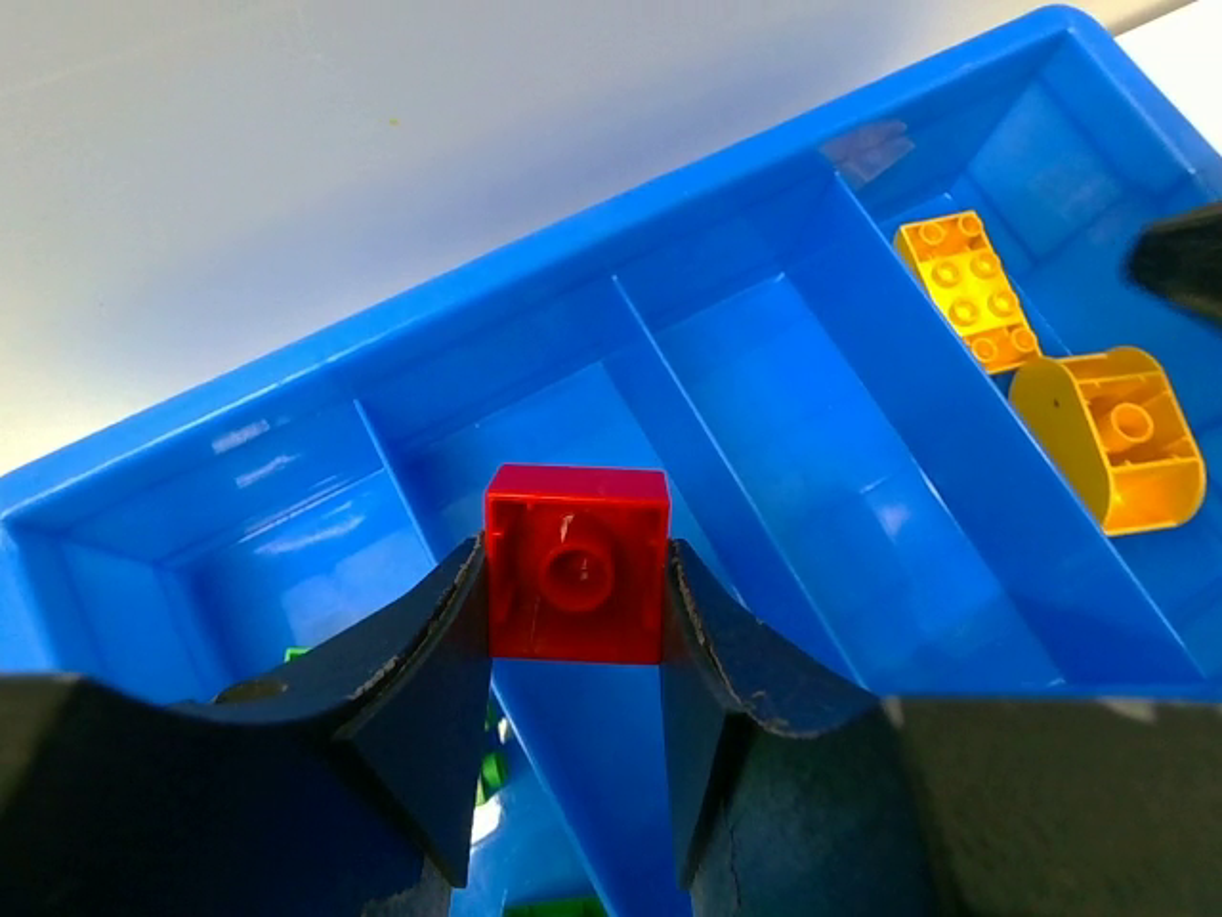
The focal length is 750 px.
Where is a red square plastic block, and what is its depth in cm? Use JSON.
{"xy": [575, 533], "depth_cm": 12.3}
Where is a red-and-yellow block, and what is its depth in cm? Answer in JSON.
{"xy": [948, 253], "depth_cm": 27.6}
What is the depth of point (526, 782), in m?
0.23
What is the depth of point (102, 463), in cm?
17.6
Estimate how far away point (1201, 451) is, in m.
0.26
